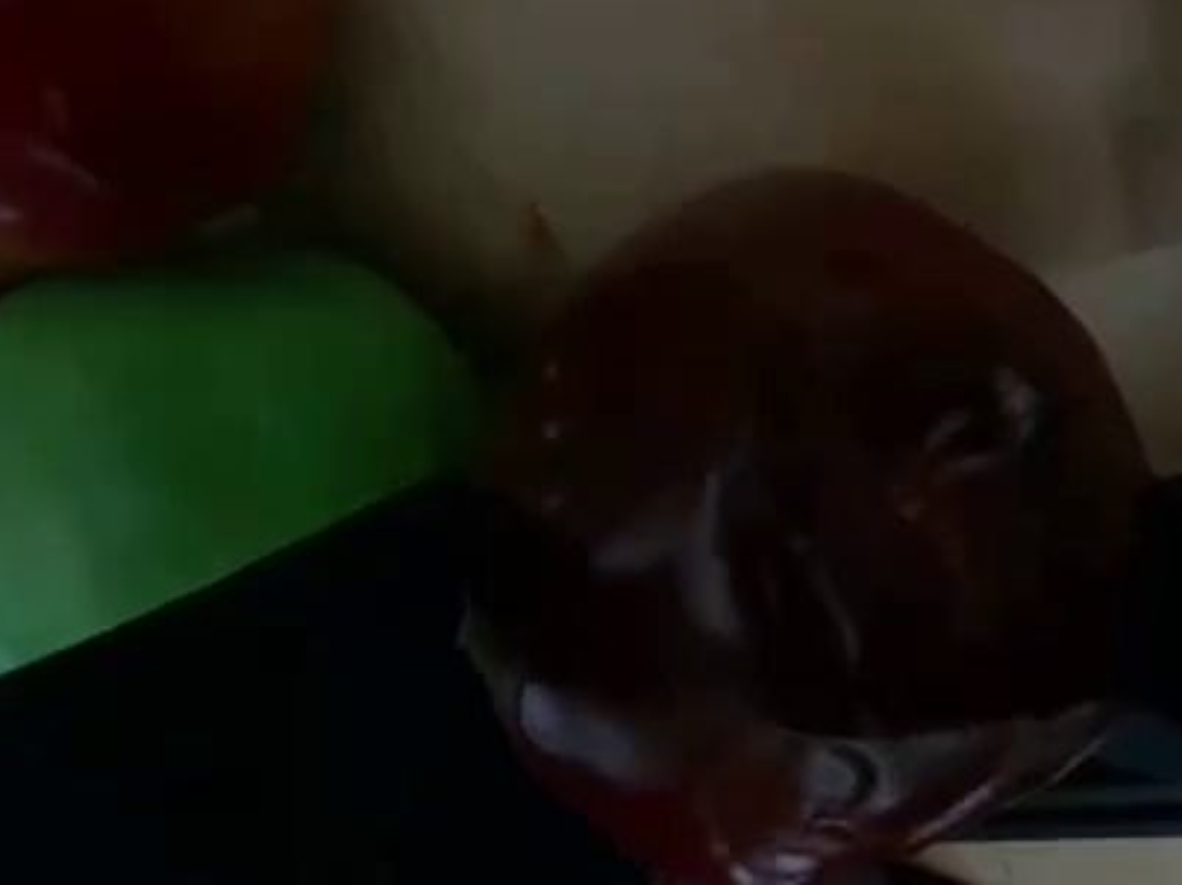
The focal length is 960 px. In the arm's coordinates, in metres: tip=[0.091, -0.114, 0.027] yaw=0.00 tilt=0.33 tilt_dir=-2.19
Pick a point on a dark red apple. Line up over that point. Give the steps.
Dark red apple: pixel (801, 518)
Going straight down, the gripper lands at: (824, 530)
Gap right in the image ≈ -0.001 m
Gap up in the image ≈ 0.017 m
Image right, in the arm's axes = (cos(yaw), sin(yaw)) = (cos(0.00), sin(0.00)) = (1.000, 0.000)
Image up, in the arm's axes = (-sin(yaw), cos(yaw)) = (0.000, 1.000)
Move = gap right × image right + gap up × image up = -0.001 × (1.000, 0.000) + 0.017 × (0.000, 1.000) = (-0.001, 0.017) m
Goal = tip + move = (0.091, -0.114) + (-0.001, 0.017) = (0.090, -0.097) m
Length of the move = √((-0.001)² + 0.017²) = 0.017 m
Lined up before moving (within 0.02 m)? 0.017 < 0.02, so yes
